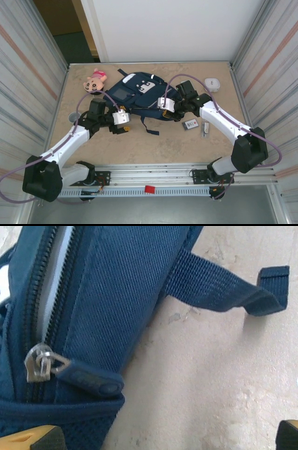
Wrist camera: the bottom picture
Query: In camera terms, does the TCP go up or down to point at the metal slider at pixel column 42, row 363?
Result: Direction: up.
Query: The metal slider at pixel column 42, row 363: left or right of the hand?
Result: Looks like left.
